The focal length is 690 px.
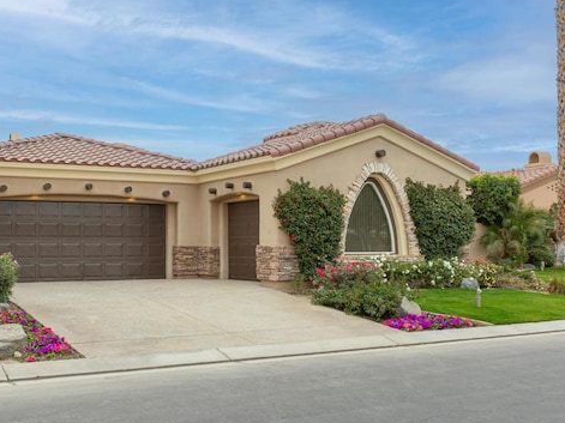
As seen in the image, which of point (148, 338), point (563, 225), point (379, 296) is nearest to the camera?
point (148, 338)

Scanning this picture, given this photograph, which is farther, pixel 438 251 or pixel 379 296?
pixel 438 251

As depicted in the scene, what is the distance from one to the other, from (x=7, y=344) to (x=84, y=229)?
11.2 m

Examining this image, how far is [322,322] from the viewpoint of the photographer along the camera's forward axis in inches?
548

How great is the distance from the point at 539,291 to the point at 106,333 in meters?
13.3

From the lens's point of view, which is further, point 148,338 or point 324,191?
point 324,191

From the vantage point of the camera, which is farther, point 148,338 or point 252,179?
point 252,179

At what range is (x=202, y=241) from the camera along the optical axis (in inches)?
872

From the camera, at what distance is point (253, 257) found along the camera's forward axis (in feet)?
66.9

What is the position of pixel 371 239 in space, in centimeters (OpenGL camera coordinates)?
(266, -83, -2092)

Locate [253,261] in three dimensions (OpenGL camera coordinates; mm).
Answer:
(-850, -1485, -20384)

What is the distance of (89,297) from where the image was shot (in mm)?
16179

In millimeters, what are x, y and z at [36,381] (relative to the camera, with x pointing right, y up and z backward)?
(-3169, -2196, -8787)

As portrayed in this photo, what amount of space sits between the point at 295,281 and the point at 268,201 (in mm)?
2293

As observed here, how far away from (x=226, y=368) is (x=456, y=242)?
13905 mm

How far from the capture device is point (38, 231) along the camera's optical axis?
66.4 feet

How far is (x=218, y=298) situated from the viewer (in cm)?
1644

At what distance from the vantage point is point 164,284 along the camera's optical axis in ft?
63.9

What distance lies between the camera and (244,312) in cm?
1474

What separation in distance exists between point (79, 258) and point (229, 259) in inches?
180

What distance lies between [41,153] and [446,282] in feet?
40.9

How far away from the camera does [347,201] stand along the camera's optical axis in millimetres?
19922

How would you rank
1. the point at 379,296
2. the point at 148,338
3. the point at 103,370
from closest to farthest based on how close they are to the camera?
the point at 103,370 < the point at 148,338 < the point at 379,296
